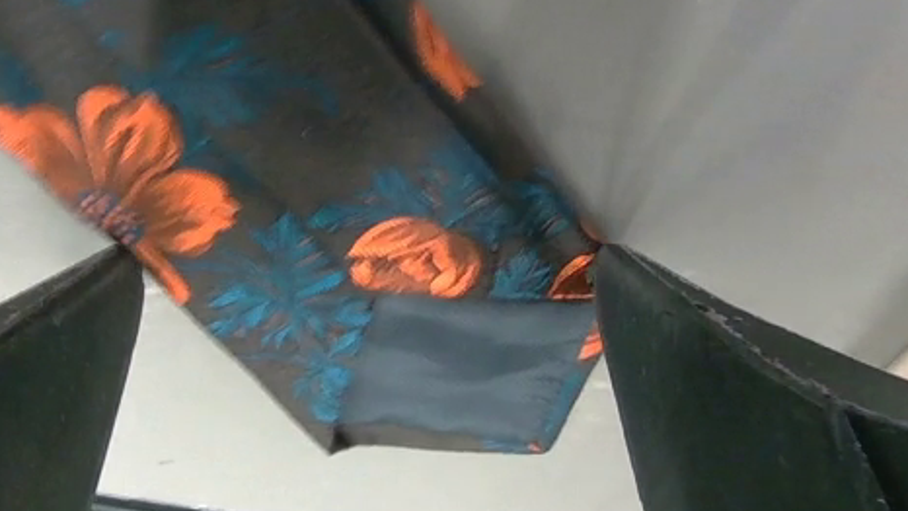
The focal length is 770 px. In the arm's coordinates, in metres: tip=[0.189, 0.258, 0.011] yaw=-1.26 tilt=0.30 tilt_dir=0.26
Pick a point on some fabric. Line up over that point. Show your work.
Fabric: at (211, 57)
Where the gripper would land: (366, 260)
Gap right in the picture ≈ -0.026 m
Gap up in the picture ≈ 0.044 m
Picture right, in the arm's axes = (cos(yaw), sin(yaw)) = (cos(-1.26), sin(-1.26)) = (0.306, -0.952)
Picture up, in the arm's axes = (-sin(yaw), cos(yaw)) = (0.952, 0.306)
Move = gap right * picture right + gap up * picture up = -0.026 * (0.306, -0.952) + 0.044 * (0.952, 0.306) = (0.034, 0.038) m
Goal = tip + move = (0.189, 0.258) + (0.034, 0.038) = (0.223, 0.296) m
Distance to move = sqrt(0.034^2 + 0.038^2) = 0.051 m
Lined up already (within 0.02 m)? 0.051 >= 0.02, so no
